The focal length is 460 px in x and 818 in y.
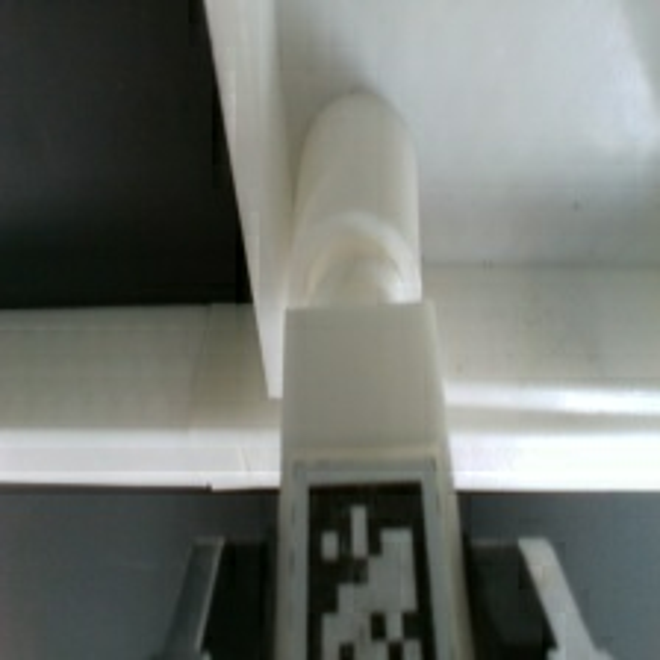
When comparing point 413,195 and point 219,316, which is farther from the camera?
point 219,316

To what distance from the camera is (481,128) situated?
12.7 centimetres

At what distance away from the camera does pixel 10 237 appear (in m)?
0.16

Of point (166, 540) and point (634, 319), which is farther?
point (166, 540)

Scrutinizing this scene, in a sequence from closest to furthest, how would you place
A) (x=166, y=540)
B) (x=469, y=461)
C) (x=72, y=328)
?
(x=469, y=461) → (x=72, y=328) → (x=166, y=540)

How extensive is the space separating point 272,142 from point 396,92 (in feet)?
0.11

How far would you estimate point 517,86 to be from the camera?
0.12 m

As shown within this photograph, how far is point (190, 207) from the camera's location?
0.15m

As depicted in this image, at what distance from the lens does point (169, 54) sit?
12.4 cm

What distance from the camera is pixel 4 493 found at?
252 millimetres

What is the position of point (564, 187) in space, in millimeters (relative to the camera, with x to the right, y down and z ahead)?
(66, -22, 134)

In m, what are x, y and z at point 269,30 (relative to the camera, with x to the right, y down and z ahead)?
(-0.016, -0.040, 0.113)

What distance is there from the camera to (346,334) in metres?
0.09

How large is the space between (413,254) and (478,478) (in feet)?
0.25

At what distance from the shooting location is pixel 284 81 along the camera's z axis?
12.4cm

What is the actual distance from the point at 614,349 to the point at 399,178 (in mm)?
70

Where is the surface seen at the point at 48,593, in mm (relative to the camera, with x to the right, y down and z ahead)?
(-195, 103, 318)

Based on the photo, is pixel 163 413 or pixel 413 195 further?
pixel 163 413

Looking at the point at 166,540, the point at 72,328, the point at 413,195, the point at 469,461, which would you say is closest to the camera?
the point at 413,195

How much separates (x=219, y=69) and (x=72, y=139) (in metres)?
0.07

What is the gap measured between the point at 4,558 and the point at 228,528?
0.16 meters

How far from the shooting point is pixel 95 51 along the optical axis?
4.93 inches

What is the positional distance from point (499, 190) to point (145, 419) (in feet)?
0.40
